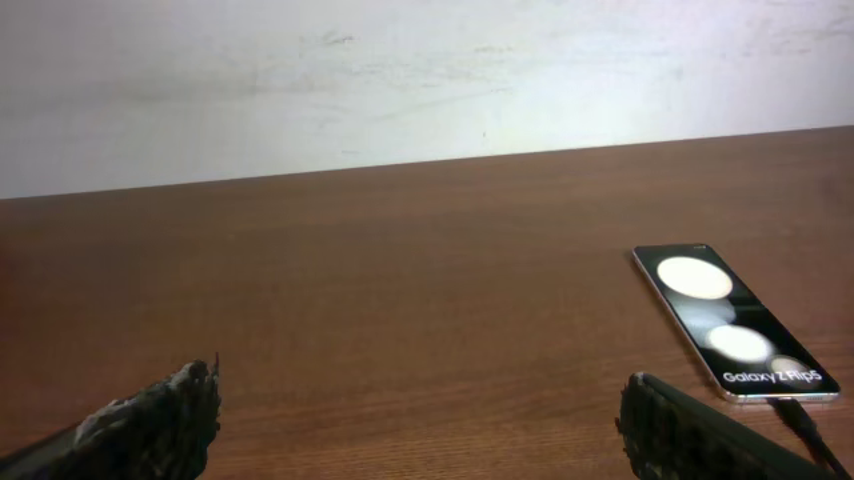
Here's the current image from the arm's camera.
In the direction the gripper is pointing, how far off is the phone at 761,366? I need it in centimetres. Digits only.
15.4
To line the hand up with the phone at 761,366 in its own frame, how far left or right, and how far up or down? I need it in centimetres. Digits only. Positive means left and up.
(-22.8, -13.2)
